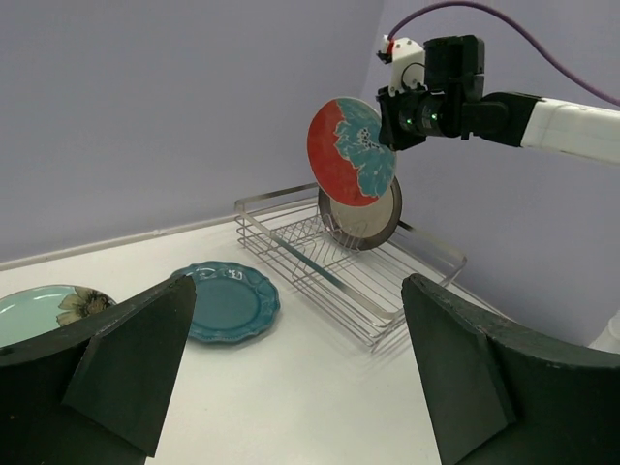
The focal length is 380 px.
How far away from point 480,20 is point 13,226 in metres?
0.957

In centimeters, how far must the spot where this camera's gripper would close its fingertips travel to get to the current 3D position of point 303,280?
61.3

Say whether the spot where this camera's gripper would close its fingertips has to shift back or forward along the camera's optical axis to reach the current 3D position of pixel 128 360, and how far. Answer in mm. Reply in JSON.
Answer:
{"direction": "back", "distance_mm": 52}

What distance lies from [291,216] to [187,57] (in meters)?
0.441

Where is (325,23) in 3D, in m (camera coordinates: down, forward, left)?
(-0.472, 0.829, -0.027)

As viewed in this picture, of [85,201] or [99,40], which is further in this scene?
[85,201]

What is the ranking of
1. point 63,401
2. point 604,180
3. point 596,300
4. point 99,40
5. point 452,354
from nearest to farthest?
1. point 63,401
2. point 452,354
3. point 99,40
4. point 604,180
5. point 596,300

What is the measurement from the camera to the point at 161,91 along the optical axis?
0.676m

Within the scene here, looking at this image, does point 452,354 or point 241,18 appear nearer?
point 452,354

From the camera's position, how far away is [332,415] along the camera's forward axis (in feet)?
1.717

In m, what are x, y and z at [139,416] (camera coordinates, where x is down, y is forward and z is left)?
(0.049, 0.104, 0.048)

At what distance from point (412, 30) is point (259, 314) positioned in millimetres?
730

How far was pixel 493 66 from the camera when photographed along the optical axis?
2.514 ft

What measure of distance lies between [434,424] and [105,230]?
773 mm

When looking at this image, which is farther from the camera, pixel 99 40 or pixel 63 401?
pixel 99 40

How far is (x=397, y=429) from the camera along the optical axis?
0.524 m

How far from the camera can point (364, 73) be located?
99.2 cm

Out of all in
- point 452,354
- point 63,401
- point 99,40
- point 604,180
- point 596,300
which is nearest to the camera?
point 63,401

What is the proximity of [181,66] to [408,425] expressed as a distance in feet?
2.294

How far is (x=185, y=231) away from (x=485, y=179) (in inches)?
26.37

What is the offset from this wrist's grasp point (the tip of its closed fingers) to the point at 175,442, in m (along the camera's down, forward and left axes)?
(0.227, 0.298, 0.157)

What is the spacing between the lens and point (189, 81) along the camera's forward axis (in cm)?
70.0

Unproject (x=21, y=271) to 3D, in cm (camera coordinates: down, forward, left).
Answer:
(5.6, 62.6, 48.6)

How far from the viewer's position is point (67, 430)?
73 mm

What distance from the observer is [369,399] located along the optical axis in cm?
55.8

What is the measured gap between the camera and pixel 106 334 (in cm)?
8.7

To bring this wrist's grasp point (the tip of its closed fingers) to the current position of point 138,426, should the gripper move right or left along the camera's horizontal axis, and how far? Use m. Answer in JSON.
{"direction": "left", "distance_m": 0.042}
